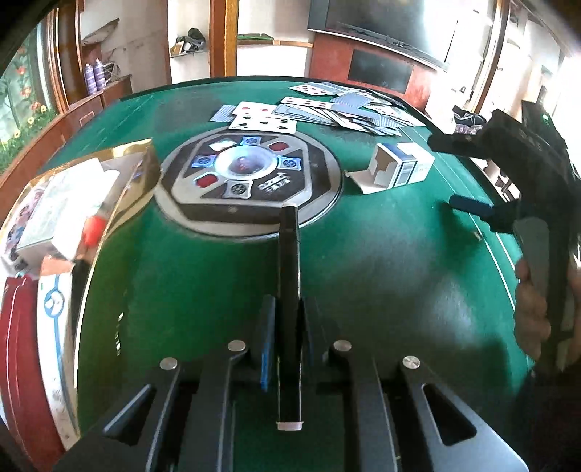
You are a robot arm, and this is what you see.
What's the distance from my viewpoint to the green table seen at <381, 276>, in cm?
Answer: 14.9 centimeters
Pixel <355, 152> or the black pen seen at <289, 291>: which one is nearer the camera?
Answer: the black pen seen at <289, 291>
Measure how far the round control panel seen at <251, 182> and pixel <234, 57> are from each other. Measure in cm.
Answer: 137.9 centimeters
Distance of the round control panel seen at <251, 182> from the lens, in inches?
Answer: 7.6 inches
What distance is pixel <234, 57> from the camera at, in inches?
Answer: 38.8 inches
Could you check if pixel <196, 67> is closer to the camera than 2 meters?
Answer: yes
